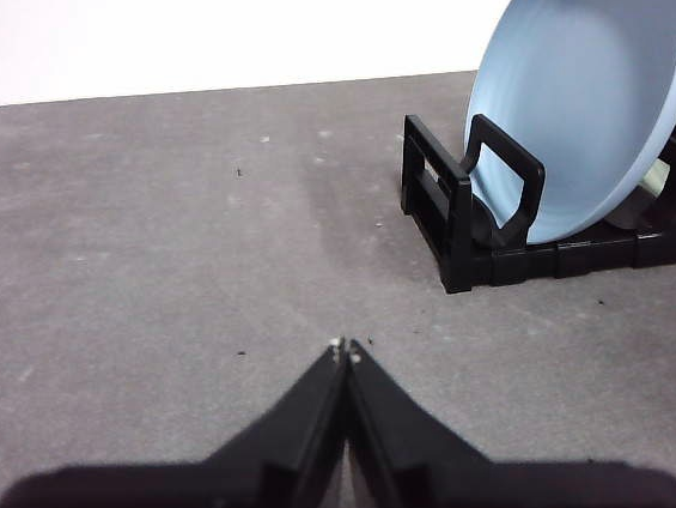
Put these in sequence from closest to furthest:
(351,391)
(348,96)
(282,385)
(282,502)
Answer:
(282,502), (351,391), (282,385), (348,96)

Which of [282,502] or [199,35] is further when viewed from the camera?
[199,35]

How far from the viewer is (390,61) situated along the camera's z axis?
0.75 metres

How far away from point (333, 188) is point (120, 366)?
9.41 inches

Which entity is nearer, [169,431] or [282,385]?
[169,431]

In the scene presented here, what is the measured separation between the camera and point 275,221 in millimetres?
429

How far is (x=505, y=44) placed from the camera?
1.383 feet

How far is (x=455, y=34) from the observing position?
745mm

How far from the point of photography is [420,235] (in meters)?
0.41

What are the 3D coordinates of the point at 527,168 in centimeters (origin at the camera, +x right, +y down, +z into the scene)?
(11.6, -5.3, 33.3)

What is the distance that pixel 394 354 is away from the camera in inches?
11.87

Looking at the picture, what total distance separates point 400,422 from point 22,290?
13.70 inches

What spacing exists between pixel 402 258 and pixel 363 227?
0.166 ft

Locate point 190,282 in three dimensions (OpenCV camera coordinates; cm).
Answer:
(-9.8, 1.9, 36.3)

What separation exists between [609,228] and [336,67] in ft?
1.59

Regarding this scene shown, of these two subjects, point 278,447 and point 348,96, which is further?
point 348,96

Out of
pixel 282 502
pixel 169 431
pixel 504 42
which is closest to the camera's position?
pixel 282 502

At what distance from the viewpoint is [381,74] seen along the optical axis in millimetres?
758

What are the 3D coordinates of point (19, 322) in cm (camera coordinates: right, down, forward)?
(-19.3, 4.2, 33.4)

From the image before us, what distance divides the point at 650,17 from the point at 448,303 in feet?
0.65

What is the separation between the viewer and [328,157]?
0.53 m

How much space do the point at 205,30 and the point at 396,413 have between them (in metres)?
0.70

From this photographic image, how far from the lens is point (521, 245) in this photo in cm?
34.3
